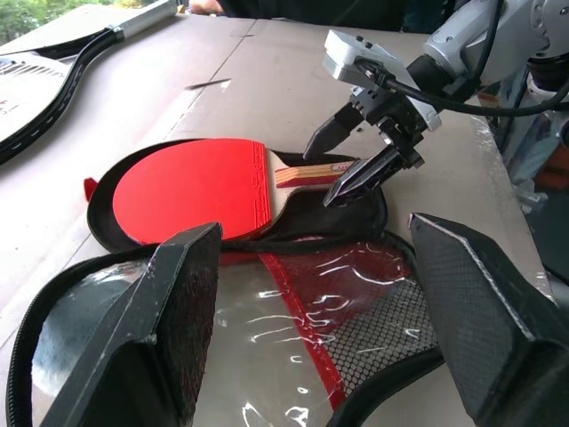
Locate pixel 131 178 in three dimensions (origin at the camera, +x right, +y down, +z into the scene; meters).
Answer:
(-0.146, -0.036, 0.328)

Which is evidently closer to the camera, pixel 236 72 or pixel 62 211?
pixel 62 211

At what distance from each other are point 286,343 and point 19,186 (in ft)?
1.001

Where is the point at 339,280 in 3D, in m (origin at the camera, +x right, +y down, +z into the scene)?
(0.039, 0.048, 0.261)

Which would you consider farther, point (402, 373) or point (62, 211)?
point (62, 211)

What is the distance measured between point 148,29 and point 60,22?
0.531 feet

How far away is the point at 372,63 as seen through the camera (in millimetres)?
228

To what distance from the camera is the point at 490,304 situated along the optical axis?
6.4 centimetres

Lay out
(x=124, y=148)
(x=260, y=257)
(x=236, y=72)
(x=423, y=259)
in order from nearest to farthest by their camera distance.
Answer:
(x=423, y=259)
(x=260, y=257)
(x=124, y=148)
(x=236, y=72)

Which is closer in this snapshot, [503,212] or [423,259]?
[423,259]

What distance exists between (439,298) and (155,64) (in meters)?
0.563

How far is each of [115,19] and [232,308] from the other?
2.142ft

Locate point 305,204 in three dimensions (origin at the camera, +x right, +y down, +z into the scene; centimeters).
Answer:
(1.7, -1.1, 31.3)

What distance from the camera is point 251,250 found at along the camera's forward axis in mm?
273

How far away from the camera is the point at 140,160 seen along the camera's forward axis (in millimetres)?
347

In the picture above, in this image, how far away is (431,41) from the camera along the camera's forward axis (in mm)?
264

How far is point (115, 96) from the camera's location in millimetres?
461

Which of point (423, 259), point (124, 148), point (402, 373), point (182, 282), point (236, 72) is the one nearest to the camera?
point (182, 282)

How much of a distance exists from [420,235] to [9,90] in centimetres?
56.2

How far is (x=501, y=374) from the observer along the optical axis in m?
0.061

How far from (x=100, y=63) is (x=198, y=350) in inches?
23.03

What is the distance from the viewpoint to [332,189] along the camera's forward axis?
0.975 feet

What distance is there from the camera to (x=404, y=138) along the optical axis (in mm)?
262
